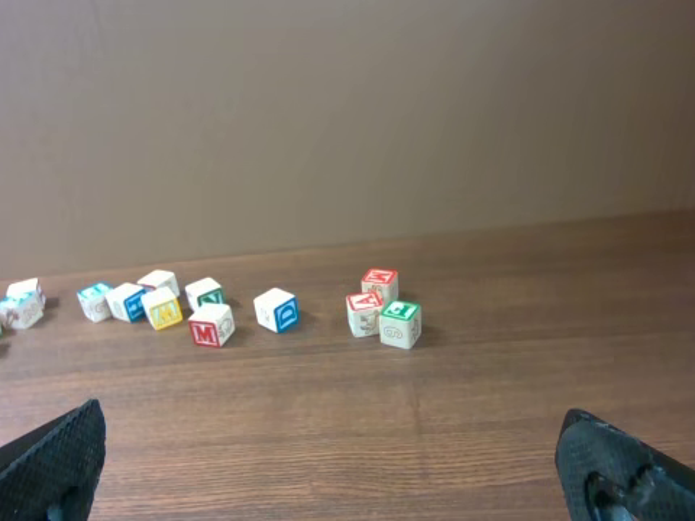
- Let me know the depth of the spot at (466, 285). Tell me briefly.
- The spot at (466, 285) is at a depth of 51.6 cm.
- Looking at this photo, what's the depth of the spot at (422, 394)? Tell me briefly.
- From the viewpoint of this photo, the spot at (422, 394) is 36.9 cm away.
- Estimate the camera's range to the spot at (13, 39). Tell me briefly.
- The depth of the spot at (13, 39) is 50.9 cm.
